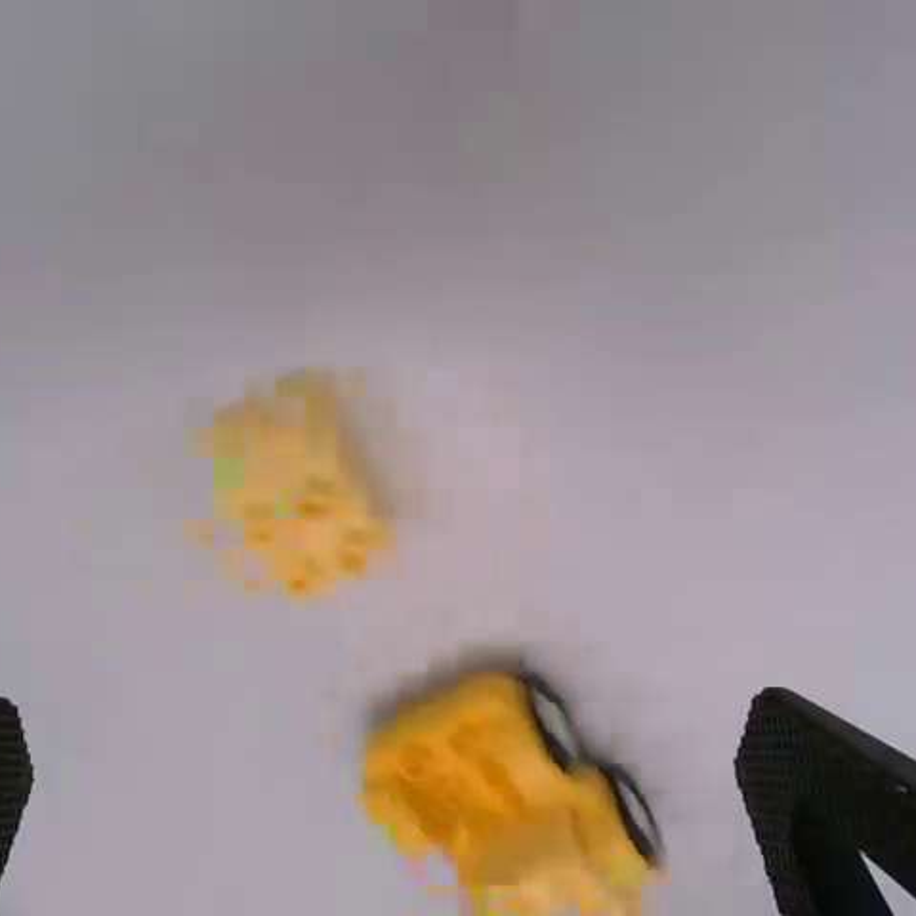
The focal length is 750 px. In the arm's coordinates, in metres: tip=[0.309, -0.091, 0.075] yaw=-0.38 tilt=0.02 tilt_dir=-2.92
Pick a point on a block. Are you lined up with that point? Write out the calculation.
Block: pixel (300, 487)
Spot straight below the gripper: (391, 412)
Error right in the picture ≈ -0.022 m
Error up in the picture ≈ -0.012 m
Picture right, in the arm's axes = (cos(yaw), sin(yaw)) = (cos(-0.38), sin(-0.38)) = (0.929, -0.371)
Picture up, in the arm's axes = (-sin(yaw), cos(yaw)) = (0.371, 0.929)
Move = error right × picture right + error up × picture up = -0.022 × (0.929, -0.371) + (-0.012) × (0.371, 0.929) = (-0.025, -0.003) m
New position = tip + move = (0.309, -0.091) + (-0.025, -0.003) = (0.284, -0.094) m
Distance to move = √((-0.025)² + (-0.003)²) = 0.025 m
Lined up (within 0.02 m)? 0.025 ≥ 0.02, so no
